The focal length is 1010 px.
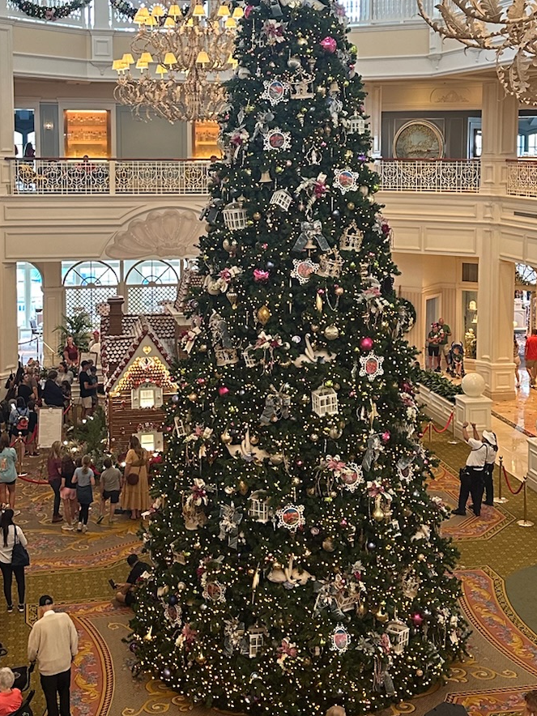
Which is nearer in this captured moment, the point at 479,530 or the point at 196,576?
the point at 196,576

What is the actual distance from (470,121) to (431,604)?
18.5m

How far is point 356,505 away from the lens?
28.8ft

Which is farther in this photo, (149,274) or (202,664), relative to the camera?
(149,274)

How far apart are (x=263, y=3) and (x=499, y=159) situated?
12769 millimetres

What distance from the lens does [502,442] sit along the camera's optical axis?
18.0 m

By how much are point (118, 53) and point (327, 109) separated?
634 inches

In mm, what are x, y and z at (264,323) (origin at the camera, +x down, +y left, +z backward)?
(-312, 32, -8740)

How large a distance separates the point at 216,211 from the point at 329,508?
2741mm

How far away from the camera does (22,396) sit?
57.3 ft

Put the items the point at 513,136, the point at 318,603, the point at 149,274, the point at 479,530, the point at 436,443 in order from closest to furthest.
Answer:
the point at 318,603
the point at 479,530
the point at 436,443
the point at 513,136
the point at 149,274

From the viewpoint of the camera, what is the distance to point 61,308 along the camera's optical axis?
24.7m

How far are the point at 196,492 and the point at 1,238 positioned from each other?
13729 millimetres

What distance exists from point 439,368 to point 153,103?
10239mm

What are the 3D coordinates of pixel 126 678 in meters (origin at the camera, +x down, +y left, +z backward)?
(2.90, 1.29, -9.75)

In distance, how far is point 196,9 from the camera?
15.1 meters

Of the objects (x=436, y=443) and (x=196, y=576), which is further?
(x=436, y=443)

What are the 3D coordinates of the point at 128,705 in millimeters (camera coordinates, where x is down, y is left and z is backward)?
(2981, 1209, -9259)

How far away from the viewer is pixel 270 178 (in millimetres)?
8713

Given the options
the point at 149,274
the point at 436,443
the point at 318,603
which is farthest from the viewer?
the point at 149,274

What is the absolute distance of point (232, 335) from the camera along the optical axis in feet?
29.1

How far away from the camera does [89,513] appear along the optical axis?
563 inches

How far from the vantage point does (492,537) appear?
43.6 ft
